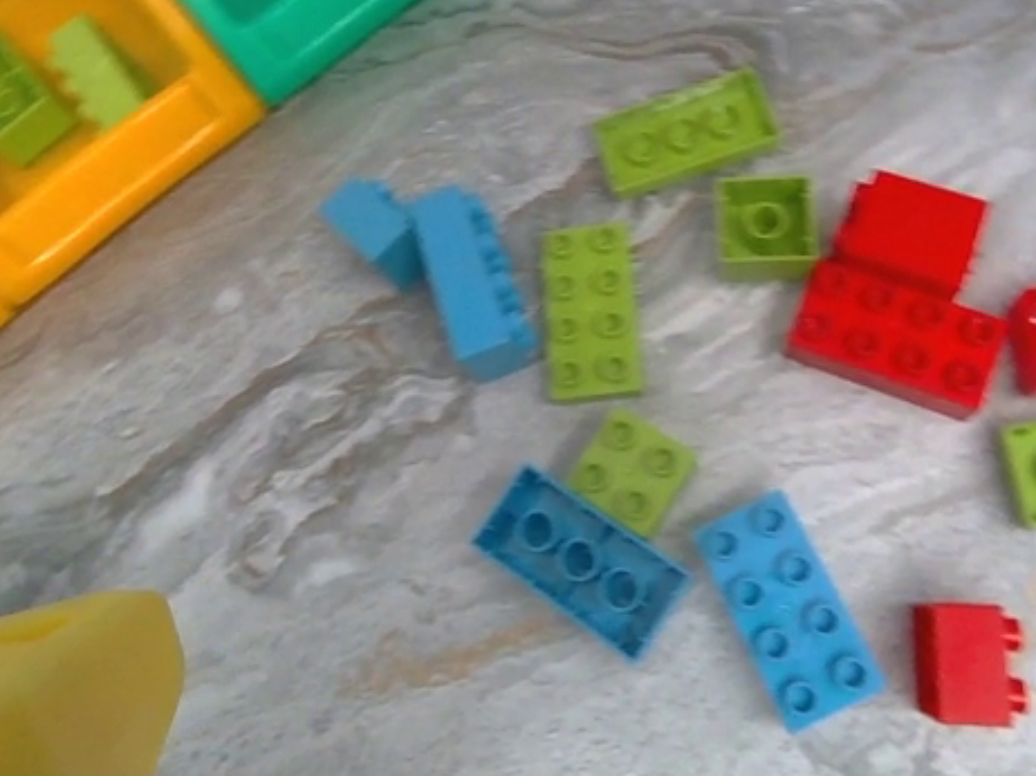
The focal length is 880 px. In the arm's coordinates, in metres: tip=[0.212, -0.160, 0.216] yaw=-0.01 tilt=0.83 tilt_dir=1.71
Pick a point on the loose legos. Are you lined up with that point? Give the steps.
Loose legos: pixel (857, 326)
Going straight down, the gripper lands at: (711, 648)
Error right in the picture ≈ 0.053 m
Error up in the picture ≈ 0.098 m
Picture right, in the arm's axes = (cos(yaw), sin(yaw)) = (cos(-0.01), sin(-0.01)) = (1.000, -0.010)
Picture up, in the arm's axes = (-sin(yaw), cos(yaw)) = (0.010, 1.000)
Move = error right · picture right + error up · picture up = 0.053 · (1.000, -0.010) + 0.098 · (0.010, 1.000) = (0.054, 0.097) m
Goal = tip + move = (0.212, -0.160) + (0.054, 0.097) = (0.266, -0.063) m
Length of the move = √(0.054² + 0.097²) = 0.111 m
Lined up (within 0.02 m)? 0.111 ≥ 0.02, so no
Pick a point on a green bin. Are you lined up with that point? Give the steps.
Green bin: pixel (353, 7)
Going straight down, the gripper lands at: (711, 648)
Error right in the picture ≈ -0.124 m
Error up in the picture ≈ 0.231 m
Picture right, in the arm's axes = (cos(yaw), sin(yaw)) = (cos(-0.01), sin(-0.01)) = (1.000, -0.010)
Picture up, in the arm's axes = (-sin(yaw), cos(yaw)) = (0.010, 1.000)
Move = error right · picture right + error up · picture up = -0.124 · (1.000, -0.010) + 0.231 · (0.010, 1.000) = (-0.122, 0.232) m
Goal = tip + move = (0.212, -0.160) + (-0.122, 0.232) = (0.090, 0.072) m
Length of the move = √((-0.122)² + 0.232²) = 0.262 m
Lined up (within 0.02 m)? 0.262 ≥ 0.02, so no
